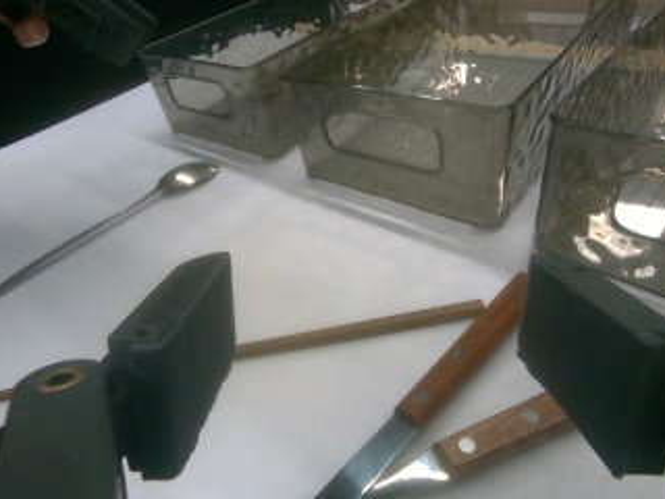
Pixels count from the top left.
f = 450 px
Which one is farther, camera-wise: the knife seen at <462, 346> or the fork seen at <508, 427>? The knife.
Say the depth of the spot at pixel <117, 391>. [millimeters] 65 millimeters.
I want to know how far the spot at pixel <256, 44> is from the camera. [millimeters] 492 millimeters.
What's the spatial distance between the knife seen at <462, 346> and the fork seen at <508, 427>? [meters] 0.039 meters.
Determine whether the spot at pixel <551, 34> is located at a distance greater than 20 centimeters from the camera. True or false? True.
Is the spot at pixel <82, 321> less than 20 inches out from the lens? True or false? True.
